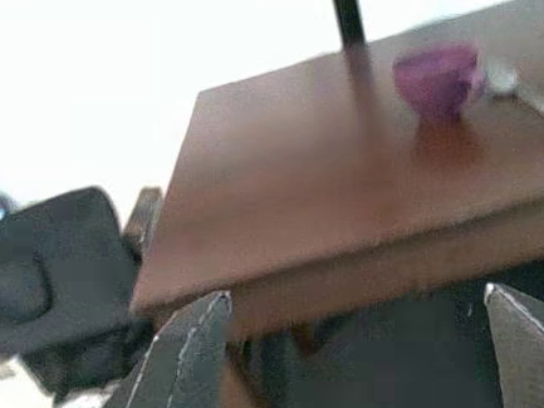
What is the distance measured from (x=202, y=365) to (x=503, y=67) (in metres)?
0.629

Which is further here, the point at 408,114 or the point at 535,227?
the point at 408,114

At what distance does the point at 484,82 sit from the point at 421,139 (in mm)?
139

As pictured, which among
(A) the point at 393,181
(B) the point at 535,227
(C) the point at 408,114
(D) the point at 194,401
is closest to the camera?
(D) the point at 194,401

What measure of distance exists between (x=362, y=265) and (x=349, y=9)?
2.795 ft

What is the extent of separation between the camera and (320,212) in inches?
19.06

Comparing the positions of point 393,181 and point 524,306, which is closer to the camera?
point 524,306

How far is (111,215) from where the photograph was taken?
3.849ft

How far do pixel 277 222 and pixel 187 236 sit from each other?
9.6 centimetres

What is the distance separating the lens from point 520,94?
560 mm

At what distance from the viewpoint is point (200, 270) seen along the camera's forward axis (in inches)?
18.22

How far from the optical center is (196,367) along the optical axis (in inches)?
3.42

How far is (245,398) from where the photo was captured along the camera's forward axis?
0.502m

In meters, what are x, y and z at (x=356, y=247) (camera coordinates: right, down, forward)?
(0.070, 0.036, 0.423)

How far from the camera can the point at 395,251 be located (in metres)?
0.425

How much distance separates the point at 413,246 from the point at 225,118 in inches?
18.98

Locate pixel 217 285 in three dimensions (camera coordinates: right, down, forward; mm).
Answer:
(-45, 69, 439)

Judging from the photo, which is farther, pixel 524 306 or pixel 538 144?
pixel 538 144

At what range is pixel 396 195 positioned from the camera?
18.36 inches

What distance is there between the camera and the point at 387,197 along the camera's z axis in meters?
0.467

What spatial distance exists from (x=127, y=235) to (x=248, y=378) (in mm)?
743

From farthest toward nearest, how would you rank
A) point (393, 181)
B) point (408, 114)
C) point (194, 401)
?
point (408, 114) → point (393, 181) → point (194, 401)

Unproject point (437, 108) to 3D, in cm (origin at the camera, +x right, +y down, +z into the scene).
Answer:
(18.3, -10.6, 55.9)
